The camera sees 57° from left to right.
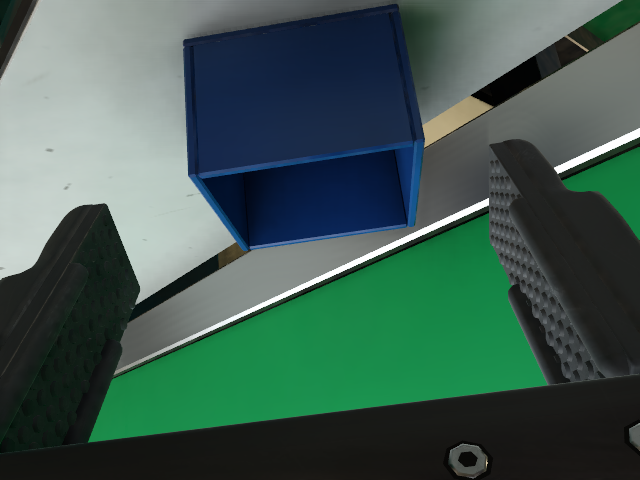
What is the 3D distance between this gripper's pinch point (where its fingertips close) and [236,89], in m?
0.055

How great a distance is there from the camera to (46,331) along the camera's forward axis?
0.109 m

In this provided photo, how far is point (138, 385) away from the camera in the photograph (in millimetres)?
489

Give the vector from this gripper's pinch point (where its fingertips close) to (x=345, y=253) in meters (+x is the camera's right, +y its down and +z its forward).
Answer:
(0.018, 0.012, 0.152)

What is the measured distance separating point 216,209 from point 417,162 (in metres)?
0.068

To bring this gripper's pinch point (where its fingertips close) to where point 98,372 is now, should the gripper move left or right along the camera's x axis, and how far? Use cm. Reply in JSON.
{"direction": "left", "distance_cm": 4.4}

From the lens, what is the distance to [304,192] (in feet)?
0.795

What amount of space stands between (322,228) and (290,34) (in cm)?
7.8

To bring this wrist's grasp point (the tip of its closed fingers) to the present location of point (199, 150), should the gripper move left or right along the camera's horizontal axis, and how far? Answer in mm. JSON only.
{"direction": "left", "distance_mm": 31}

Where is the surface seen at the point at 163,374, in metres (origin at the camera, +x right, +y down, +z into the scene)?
(-0.121, 0.104, 0.457)

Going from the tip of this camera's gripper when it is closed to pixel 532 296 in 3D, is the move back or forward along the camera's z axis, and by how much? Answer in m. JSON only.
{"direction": "back", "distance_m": 0.030}

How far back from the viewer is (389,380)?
0.277 m

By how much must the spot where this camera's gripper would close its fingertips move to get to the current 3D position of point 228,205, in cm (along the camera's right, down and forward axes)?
(-2.8, -0.7, 5.8)

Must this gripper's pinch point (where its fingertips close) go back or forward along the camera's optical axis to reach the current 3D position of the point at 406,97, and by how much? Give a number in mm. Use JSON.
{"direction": "forward", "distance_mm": 22}

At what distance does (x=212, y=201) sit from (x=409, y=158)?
65mm

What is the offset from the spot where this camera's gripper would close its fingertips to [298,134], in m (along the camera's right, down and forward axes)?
(-0.002, -0.026, 0.021)

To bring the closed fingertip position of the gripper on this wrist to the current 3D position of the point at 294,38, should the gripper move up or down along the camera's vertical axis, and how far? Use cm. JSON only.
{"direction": "up", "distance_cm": 5.8}

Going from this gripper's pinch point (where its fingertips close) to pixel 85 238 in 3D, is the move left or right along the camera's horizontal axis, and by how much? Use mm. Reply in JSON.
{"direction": "left", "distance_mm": 49}

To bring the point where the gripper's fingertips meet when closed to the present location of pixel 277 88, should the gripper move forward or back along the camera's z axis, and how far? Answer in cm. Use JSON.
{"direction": "forward", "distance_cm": 2.8}

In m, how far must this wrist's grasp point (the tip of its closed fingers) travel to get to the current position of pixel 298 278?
0.182
